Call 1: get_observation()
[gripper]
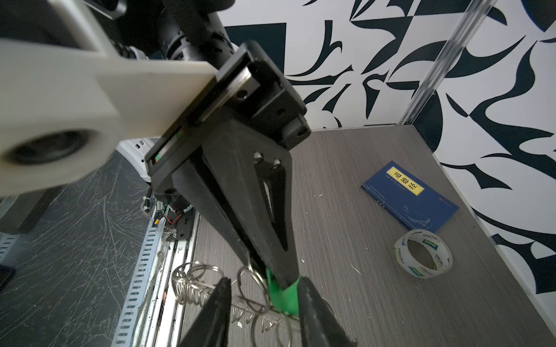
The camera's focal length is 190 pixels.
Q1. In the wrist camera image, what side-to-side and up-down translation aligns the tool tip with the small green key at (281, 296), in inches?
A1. 0.4in right, 0.3in down.

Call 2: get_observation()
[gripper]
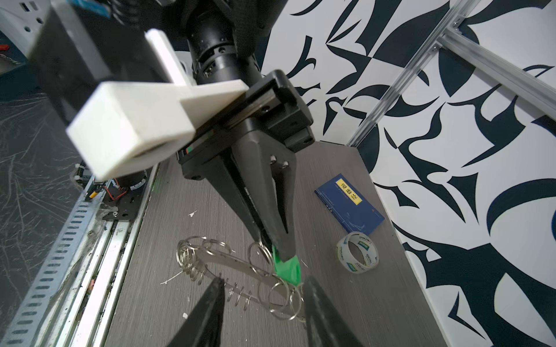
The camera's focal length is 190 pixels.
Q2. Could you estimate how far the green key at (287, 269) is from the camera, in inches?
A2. 5.3in.

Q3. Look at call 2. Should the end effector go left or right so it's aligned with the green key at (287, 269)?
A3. Right.

